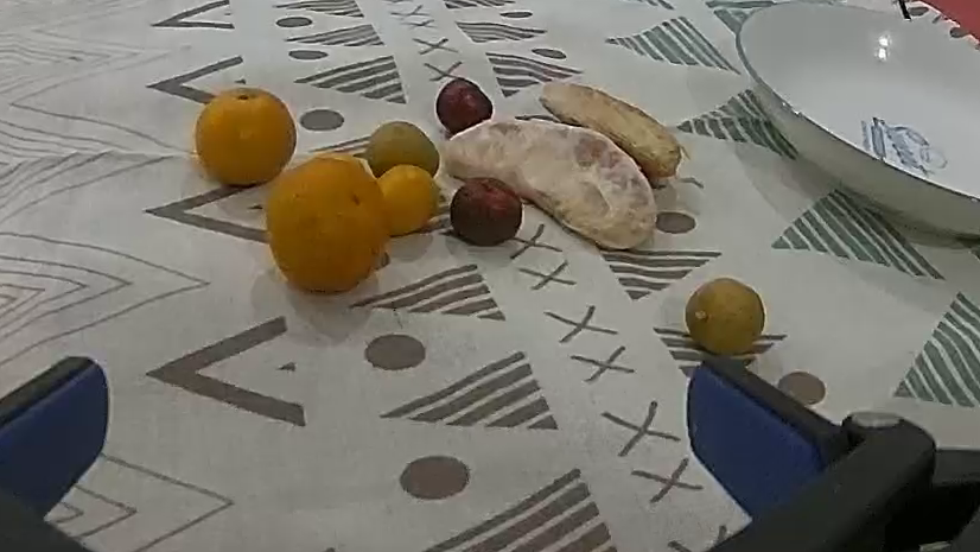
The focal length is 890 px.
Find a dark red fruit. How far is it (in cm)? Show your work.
Location: (485, 211)
Opposite edges: (450, 211), (522, 211)
Size in the image = 522 - 450 = 72 px
Actual size ≈ 2.6 cm
Depth = focal length × actual size / size in the image = 890 × 2.6 / 72 = 32.1 cm
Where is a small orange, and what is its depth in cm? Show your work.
Location: (242, 137)
Opposite edges: (193, 137), (296, 137)
Size in the image = 296 - 193 = 103 px
Actual size ≈ 3.8 cm
Depth = focal length × actual size / size in the image = 890 × 3.8 / 103 = 32.8 cm
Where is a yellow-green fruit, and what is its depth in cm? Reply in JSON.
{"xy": [723, 313], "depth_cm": 26.2}
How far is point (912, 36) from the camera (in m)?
0.45
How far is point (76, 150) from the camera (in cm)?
33.8
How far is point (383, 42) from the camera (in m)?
0.43
